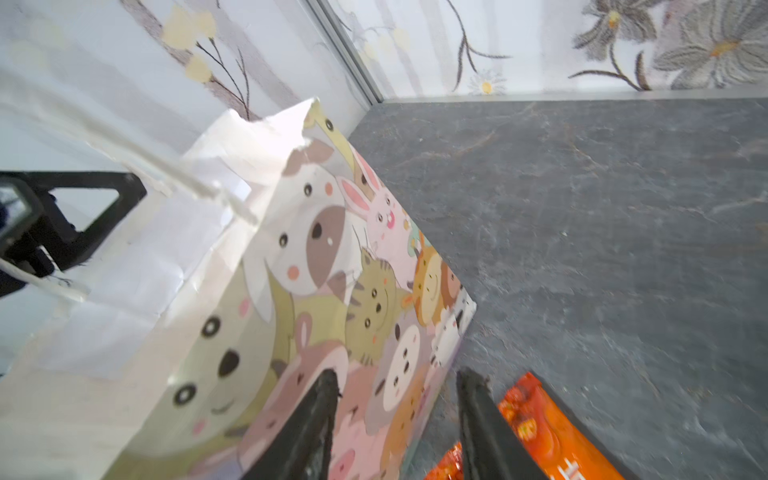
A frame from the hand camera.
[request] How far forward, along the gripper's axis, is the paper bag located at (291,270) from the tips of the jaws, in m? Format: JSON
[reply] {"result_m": 0.036}
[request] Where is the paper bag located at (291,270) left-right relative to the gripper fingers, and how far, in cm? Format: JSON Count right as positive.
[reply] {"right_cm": -4.3}
